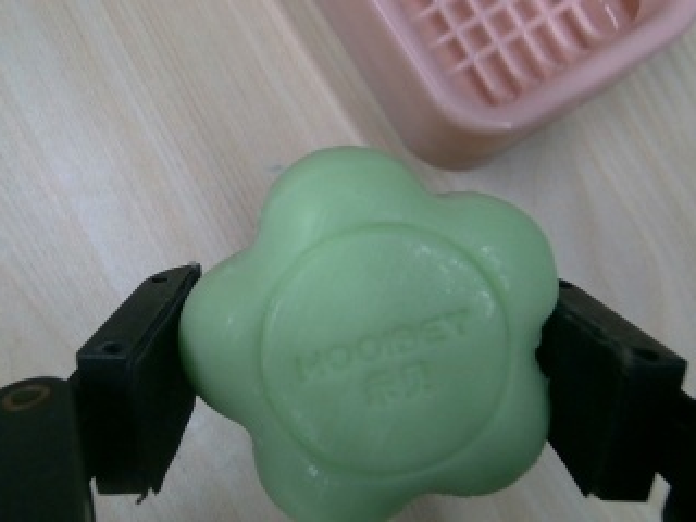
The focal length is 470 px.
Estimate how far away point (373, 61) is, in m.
0.14
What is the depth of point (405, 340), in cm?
6.9
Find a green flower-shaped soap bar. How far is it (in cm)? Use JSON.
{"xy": [359, 333], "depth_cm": 6.9}
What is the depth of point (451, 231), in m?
0.07
